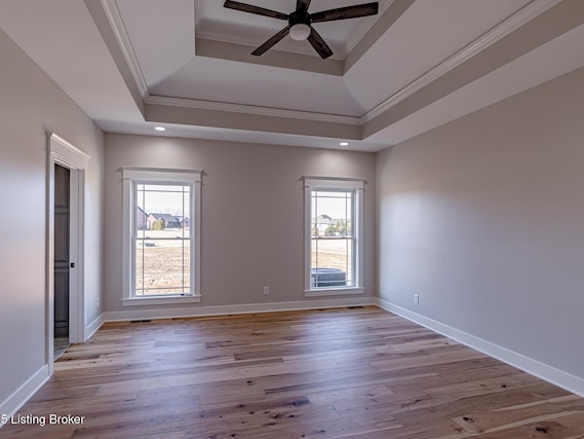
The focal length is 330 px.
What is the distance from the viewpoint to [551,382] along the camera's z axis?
2907mm

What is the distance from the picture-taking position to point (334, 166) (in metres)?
5.59

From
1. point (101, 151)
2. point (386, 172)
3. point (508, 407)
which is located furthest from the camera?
point (386, 172)

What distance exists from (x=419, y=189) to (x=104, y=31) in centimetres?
402

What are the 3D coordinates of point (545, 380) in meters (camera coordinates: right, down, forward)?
(2.28, 1.45, 2.95)

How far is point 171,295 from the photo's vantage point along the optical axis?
4.96 m

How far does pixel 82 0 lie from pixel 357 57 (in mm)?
2744

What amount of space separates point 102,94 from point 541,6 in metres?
3.88

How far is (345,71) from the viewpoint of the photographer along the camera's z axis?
4134 mm

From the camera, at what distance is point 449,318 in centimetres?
414

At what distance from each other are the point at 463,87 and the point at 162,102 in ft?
11.3

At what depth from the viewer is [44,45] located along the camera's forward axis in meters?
2.52

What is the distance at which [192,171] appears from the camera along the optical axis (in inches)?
195

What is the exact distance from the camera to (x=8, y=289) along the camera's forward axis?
2.45 metres

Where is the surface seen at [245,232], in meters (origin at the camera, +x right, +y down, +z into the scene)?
(-0.71, 0.21, 5.19)

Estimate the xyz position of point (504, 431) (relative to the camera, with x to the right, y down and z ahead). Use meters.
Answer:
(1.46, 1.45, 2.25)

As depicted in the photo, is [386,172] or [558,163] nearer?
[558,163]

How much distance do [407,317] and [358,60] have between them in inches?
141

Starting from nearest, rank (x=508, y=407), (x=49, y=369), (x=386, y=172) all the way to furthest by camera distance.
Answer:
1. (x=508, y=407)
2. (x=49, y=369)
3. (x=386, y=172)

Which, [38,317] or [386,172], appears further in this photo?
[386,172]

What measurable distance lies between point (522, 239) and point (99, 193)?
5.02 m

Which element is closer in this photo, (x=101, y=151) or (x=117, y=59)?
(x=117, y=59)

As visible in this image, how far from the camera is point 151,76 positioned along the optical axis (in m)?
3.79
